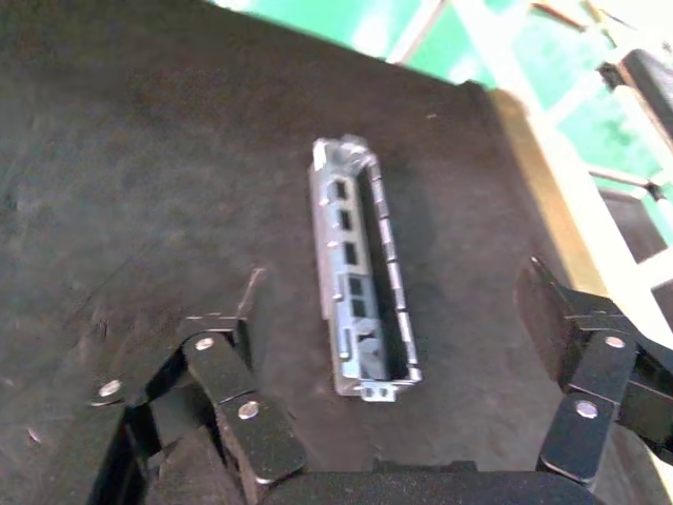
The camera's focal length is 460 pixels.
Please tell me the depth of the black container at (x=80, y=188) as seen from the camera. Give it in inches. Estimated at 7.7 in.
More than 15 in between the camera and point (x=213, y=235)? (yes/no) no
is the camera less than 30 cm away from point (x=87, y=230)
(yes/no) yes
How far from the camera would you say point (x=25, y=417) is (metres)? 0.152 m, roughly.
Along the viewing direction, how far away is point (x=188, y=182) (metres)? The depth is 0.220 m.
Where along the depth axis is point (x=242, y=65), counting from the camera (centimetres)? It's about 26.7 cm away.
